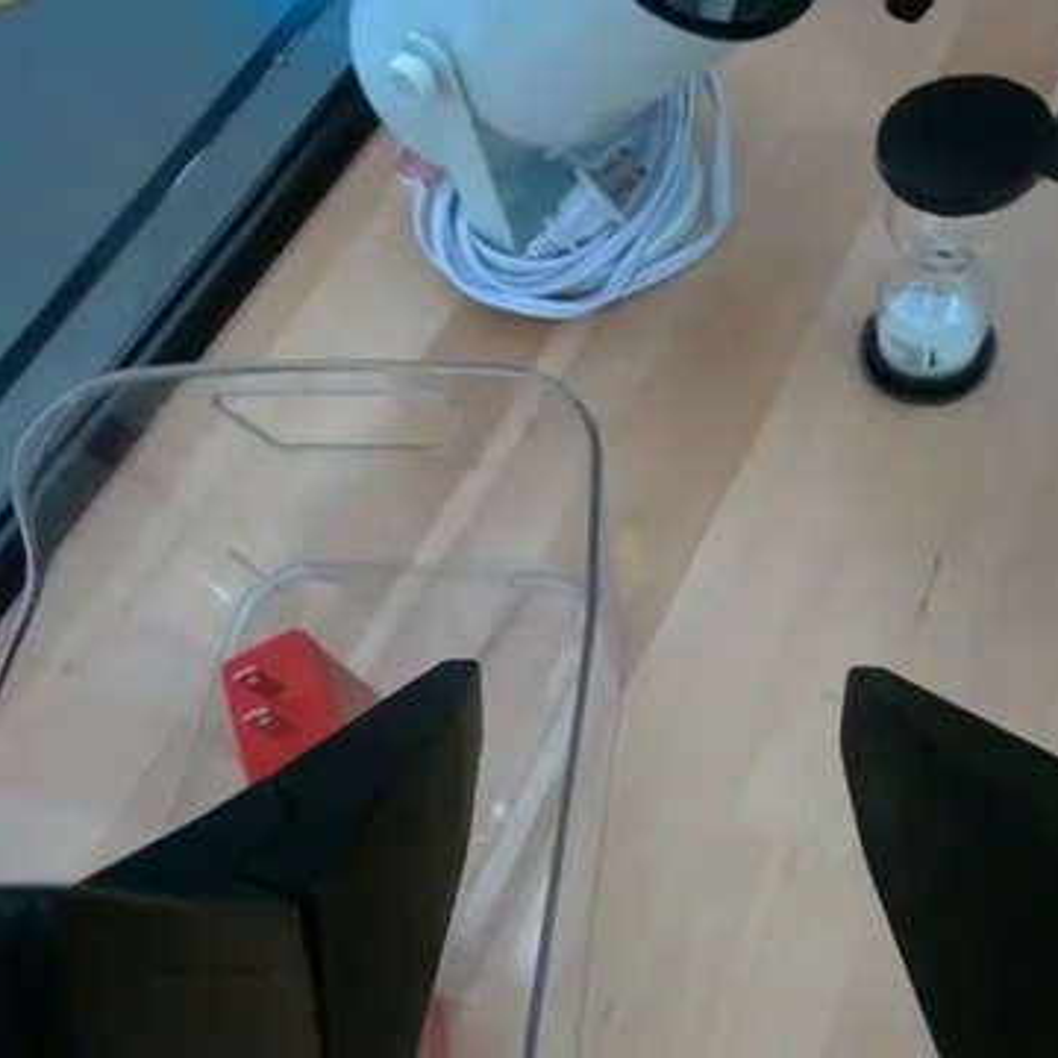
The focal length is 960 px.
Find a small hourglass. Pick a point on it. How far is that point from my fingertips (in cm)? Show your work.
Where the fingertips would meet: pixel (658, 705), depth: about 11.0 cm
Small hourglass: pixel (962, 133), depth: about 26.1 cm
Ahead = object depth - fingertip depth = 26.1 - 11.0 = 15.1 cm
Right of the fingertips: about 9.8 cm
Down from the fingertips: about -13.1 cm
Distance = sqrt(ahead^2 + right^2 + down^2) = sqrt(15.1^2 + 9.8^2 + (-13.1)^2) = 22.3 cm
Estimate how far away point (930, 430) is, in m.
0.33
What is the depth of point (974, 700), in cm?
28.7
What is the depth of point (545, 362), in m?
0.38
